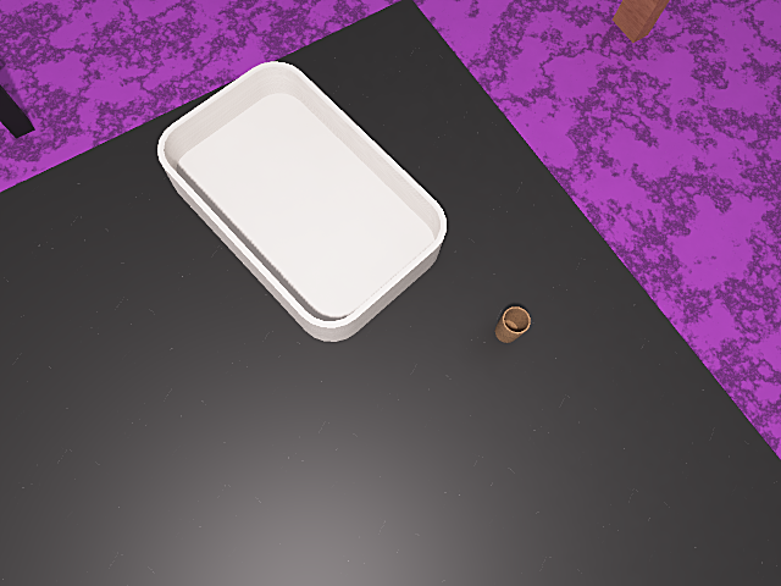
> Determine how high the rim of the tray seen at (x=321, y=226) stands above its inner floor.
6.5 cm
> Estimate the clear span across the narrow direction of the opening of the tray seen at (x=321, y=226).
23.4 cm
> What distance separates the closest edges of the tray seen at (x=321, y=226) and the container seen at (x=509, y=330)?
12.8 cm
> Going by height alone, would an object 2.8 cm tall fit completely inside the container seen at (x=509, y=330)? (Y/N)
Y
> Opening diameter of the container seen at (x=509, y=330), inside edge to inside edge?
3.4 cm
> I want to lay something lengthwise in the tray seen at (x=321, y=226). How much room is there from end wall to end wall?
37.8 cm
